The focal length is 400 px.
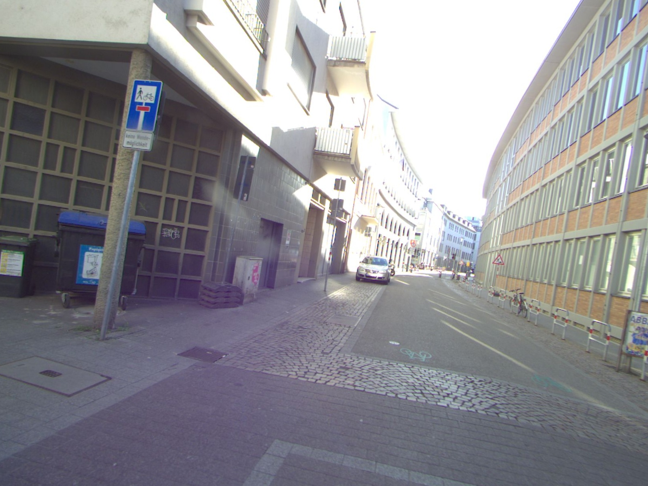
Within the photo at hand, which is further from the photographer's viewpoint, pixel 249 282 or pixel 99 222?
pixel 249 282

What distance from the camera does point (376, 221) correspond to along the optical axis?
30946 mm

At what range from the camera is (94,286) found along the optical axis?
620cm

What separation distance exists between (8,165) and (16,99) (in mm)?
1024

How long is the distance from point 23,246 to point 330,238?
16388mm

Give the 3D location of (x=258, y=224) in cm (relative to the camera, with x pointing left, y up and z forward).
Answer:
(164, 44, 995)

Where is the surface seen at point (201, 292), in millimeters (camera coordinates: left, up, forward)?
(2540, -983, 8216)

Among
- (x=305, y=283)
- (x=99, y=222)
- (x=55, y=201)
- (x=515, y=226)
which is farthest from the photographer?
(x=515, y=226)

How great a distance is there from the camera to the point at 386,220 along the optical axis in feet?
164

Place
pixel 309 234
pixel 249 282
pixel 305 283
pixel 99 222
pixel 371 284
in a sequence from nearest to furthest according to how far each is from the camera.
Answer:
1. pixel 99 222
2. pixel 249 282
3. pixel 305 283
4. pixel 309 234
5. pixel 371 284

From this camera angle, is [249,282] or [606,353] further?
[606,353]

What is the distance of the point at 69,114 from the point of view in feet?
22.3

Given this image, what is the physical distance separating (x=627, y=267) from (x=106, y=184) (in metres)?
14.9

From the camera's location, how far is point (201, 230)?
8.15 m

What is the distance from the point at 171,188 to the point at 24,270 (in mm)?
2783

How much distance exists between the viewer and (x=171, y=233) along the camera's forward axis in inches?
310

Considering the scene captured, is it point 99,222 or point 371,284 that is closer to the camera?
point 99,222

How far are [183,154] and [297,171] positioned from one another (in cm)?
484

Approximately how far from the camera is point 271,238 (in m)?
12.0

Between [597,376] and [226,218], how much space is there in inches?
307

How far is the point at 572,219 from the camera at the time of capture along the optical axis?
1767 cm

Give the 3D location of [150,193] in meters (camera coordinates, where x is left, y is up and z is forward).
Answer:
(3.31, 0.90, 7.57)

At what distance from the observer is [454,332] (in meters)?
9.39
